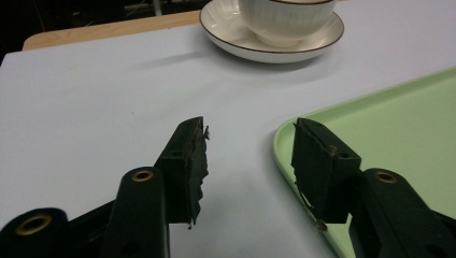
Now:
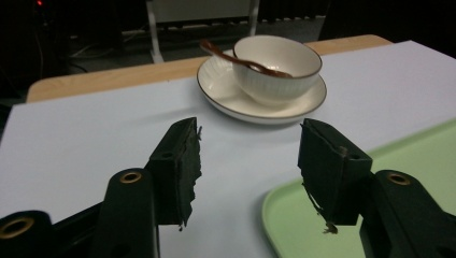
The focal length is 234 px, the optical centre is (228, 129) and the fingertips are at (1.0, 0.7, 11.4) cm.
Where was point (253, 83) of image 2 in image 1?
[261, 16]
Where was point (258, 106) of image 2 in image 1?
[268, 48]
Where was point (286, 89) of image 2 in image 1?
[299, 22]
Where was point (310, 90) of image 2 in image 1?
[325, 24]
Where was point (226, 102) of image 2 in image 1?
[232, 44]
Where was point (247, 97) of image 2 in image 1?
[257, 40]
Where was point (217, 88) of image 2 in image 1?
[222, 31]
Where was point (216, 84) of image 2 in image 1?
[221, 27]
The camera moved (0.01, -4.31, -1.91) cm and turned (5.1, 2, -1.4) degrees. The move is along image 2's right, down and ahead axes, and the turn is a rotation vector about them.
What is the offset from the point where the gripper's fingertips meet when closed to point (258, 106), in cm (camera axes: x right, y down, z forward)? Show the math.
Same point in image 1: (268, 48)
Lens distortion: small
With the camera's turn undone = (268, 48) rotated by (-5.1, -2, 1.4) degrees = (260, 72)
Disparity in y = 72 − 106 = -34 px
Pixels from centre = 72 − 129 = -57 px
Depth = (focal length × move down − pixels from centre × move ahead) / disparity = (234 × (-4.31) − (-57) × (-1.91)) / (-34) = (-1008.54 − 108.87) / (-34) = -1117.41 / (-34) = 32.9 cm
Right of the camera ≈ 4.3 cm
Down from the camera ≈ -3.1 cm
From the fingertips = (right, down, depth) − fingertips = (4.3, -3.1, 32.9) − (1.0, 0.7, 11.4) = (3.3, -3.8, 21.5) cm
Between the fingers? no
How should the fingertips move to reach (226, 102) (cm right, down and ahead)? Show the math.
Same point in image 1: (232, 44)
Lens distortion: small
With the camera's turn undone = (232, 44) rotated by (-5.1, -2, 1.4) degrees = (226, 67)
Disparity in y = 67 − 102 = -35 px
Pixels from centre = 67 − 129 = -62 px
Depth = (focal length × move down − pixels from centre × move ahead) / disparity = (234 × (-4.31) − (-62) × (-1.91)) / (-35) = (-1008.54 − 118.42) / (-35) = -1126.96 / (-35) = 32.2 cm
Right of the camera = (x − centre x) × depth / focal length = (226 − 228) × 32.2 / 234 = -0.3 cm
Down from the camera = (y − centre y) × depth / focal length = (102 − 129) × 32.2 / 234 = -3.7 cm
From the fingertips = (right, down, depth) − fingertips = (-0.3, -3.7, 32.2) − (1.0, 0.7, 11.4) = (-1.3, -4.4, 20.8) cm
Between the fingers? no
